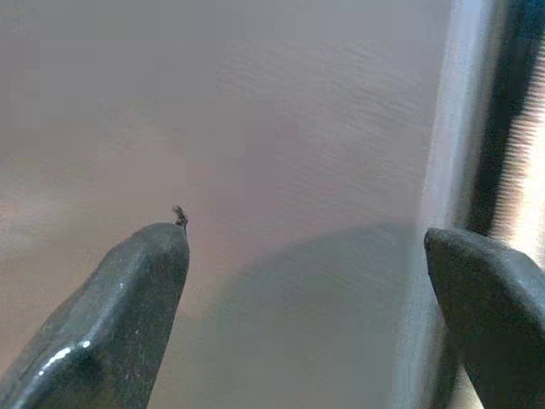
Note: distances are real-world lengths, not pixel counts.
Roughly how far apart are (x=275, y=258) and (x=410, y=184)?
2.37 inches

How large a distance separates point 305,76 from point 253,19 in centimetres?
2.7

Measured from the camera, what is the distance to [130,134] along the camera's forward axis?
0.156 meters

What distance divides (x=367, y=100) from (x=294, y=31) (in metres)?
0.035

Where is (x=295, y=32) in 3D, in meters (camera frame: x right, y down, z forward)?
(0.008, -0.060, 0.128)

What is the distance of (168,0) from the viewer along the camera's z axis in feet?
0.449

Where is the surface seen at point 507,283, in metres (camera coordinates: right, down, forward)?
(0.043, 0.014, 0.066)

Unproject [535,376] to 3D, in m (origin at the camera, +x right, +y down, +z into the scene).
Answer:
(0.043, 0.028, 0.059)

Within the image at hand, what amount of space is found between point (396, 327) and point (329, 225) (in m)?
0.049

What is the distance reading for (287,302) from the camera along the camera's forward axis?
15.7 cm

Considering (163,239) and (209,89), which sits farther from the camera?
(209,89)

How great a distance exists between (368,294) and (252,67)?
9.8 centimetres

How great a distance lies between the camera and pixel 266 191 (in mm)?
147

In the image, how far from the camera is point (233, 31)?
0.134m

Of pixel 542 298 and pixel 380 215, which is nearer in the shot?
pixel 542 298

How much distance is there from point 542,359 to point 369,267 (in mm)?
86

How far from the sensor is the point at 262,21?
13.0 centimetres

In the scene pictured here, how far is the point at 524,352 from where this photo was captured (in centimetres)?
6.2

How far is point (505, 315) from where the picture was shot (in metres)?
0.066

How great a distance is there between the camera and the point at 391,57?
123mm
